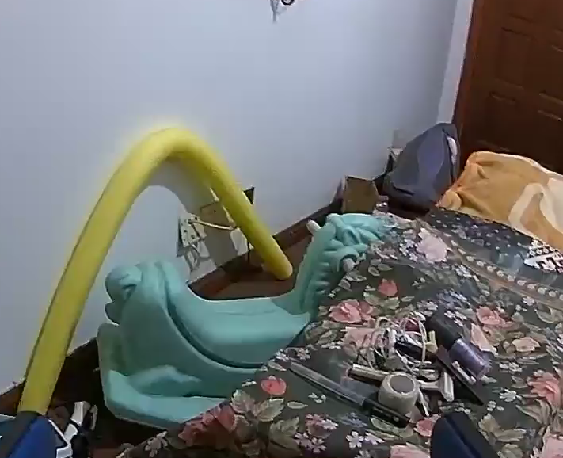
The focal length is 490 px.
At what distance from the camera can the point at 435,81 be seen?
2729 millimetres

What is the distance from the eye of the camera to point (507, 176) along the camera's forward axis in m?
0.883

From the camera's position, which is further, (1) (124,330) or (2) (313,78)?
(2) (313,78)

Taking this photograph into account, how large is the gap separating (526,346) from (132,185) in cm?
75.7

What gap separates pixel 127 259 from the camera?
105.2cm

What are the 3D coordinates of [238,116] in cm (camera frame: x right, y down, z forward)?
(-10.9, -29.6, 125.3)

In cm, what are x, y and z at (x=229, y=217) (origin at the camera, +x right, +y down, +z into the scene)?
(-13.8, -3.1, 128.8)

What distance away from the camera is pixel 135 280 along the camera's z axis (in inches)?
32.67

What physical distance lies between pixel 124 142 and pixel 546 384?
854 millimetres

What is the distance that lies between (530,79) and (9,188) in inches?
111.58

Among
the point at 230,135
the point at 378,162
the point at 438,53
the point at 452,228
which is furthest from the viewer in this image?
the point at 438,53

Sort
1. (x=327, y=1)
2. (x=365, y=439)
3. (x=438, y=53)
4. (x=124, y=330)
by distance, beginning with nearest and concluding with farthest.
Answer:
(x=365, y=439), (x=124, y=330), (x=327, y=1), (x=438, y=53)

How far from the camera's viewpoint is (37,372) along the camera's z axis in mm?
864

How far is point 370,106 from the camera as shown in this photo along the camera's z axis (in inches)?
78.20

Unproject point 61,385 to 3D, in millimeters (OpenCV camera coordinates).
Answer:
(-485, 339, 955)

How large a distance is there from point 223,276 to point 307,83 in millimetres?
660

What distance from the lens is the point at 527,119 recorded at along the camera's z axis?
2.665 meters

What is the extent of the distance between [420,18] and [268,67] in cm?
129.1

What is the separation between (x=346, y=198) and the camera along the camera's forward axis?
194.1 centimetres

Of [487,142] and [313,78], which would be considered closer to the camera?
[313,78]

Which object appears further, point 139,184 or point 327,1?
point 327,1

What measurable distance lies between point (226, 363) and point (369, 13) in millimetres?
1414

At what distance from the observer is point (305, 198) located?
1.754 metres
